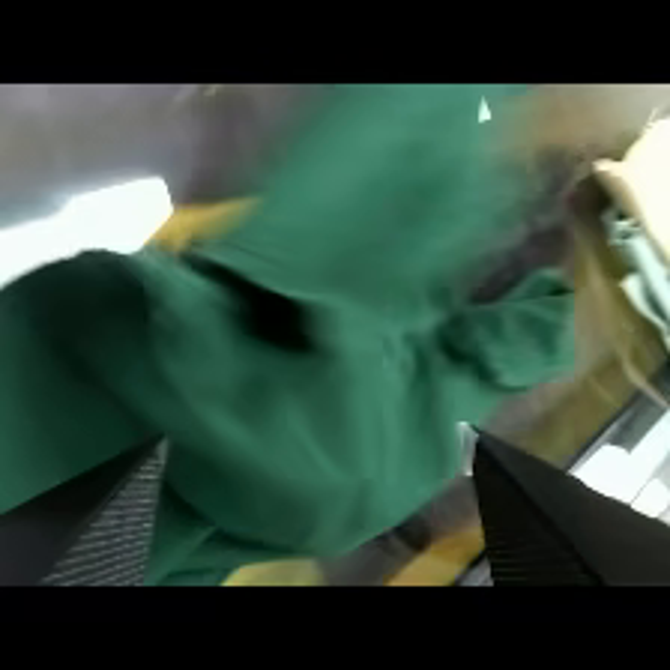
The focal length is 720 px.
nearer item, pixel (x=668, y=495) vs pixel (x=408, y=456): pixel (x=408, y=456)
spatial distance pixel (x=360, y=324) to pixel (x=560, y=312) (centimeters): 25.4
pixel (x=548, y=189) depth value (centimeters): 71.7
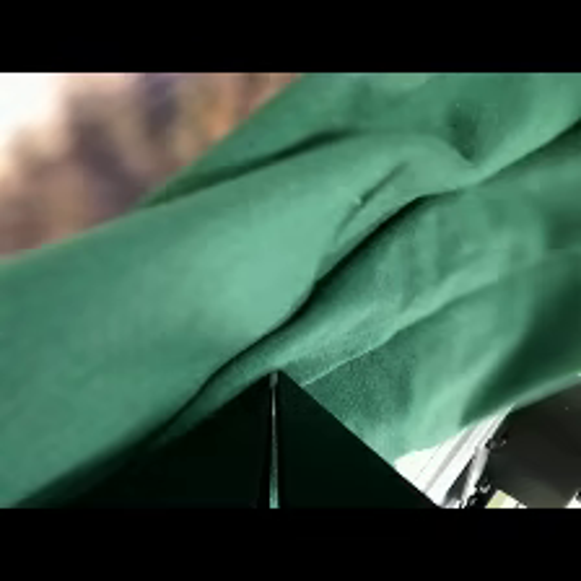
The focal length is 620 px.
spatial distance pixel (x=522, y=457) to pixel (x=556, y=437) (centimeters): 3.4
pixel (x=522, y=450) depth value (centimeters): 50.2
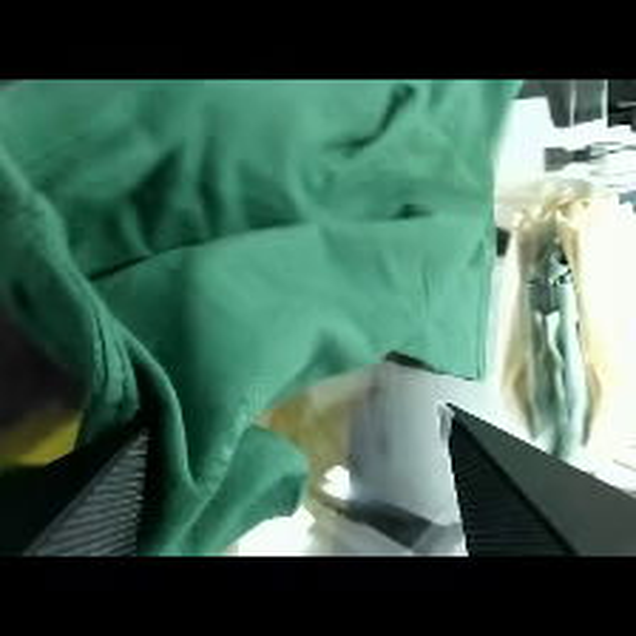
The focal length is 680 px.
spatial distance pixel (x=532, y=271) to pixel (x=577, y=327) (centimeters): 10.4
pixel (x=577, y=327) depth value (centimeters): 85.9
